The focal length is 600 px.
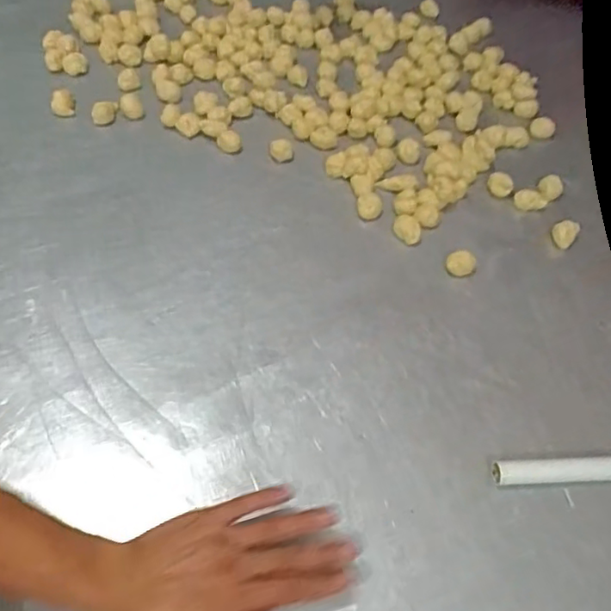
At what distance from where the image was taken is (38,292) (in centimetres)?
65.0

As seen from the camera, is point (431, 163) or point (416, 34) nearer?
point (431, 163)

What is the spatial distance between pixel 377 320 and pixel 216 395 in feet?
0.632

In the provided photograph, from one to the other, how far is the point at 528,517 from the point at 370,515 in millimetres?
145

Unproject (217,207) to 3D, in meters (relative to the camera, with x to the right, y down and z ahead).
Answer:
(-0.108, -0.120, 0.742)

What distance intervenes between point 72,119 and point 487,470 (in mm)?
675

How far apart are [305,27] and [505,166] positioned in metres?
0.387

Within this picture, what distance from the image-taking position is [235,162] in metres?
0.792

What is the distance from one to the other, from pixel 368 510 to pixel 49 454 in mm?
296

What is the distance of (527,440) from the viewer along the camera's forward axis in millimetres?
593

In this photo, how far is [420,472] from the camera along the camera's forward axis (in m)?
0.577

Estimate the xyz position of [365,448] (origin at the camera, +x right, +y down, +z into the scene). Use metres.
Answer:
(0.058, 0.139, 0.587)

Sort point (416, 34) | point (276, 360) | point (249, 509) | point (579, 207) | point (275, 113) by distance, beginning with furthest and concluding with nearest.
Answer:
point (416, 34) > point (275, 113) > point (579, 207) > point (276, 360) > point (249, 509)

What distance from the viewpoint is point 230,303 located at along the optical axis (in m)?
0.668

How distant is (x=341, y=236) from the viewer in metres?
0.730

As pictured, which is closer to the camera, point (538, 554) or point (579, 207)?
point (538, 554)

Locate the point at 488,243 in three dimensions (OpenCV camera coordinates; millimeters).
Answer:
(225, -76, 743)

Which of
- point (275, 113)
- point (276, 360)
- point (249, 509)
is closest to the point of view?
point (249, 509)

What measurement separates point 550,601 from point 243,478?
0.938 ft

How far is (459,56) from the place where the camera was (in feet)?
3.098

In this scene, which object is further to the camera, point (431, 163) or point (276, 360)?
point (431, 163)

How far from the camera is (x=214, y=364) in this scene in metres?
0.619

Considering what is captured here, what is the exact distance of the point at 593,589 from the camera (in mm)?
528
